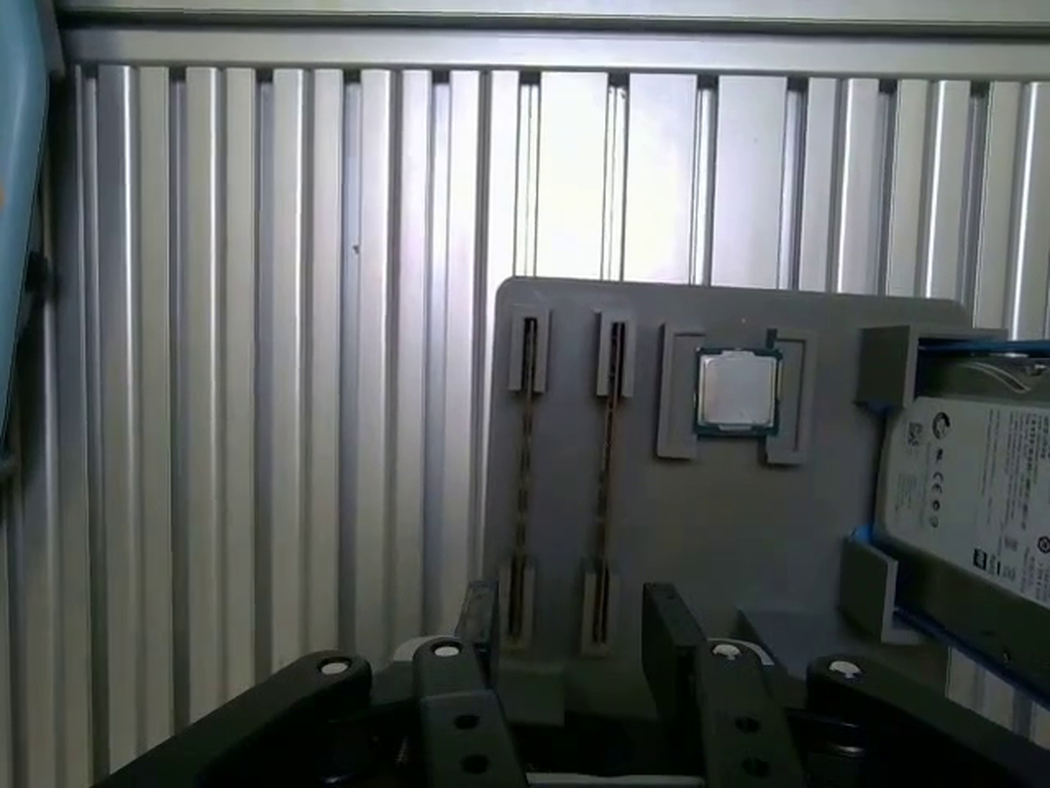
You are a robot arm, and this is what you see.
I need the width of the square silver processor chip at pixel (739, 384). I need it in centimeters. A rough figure will do. Number only. -> 3
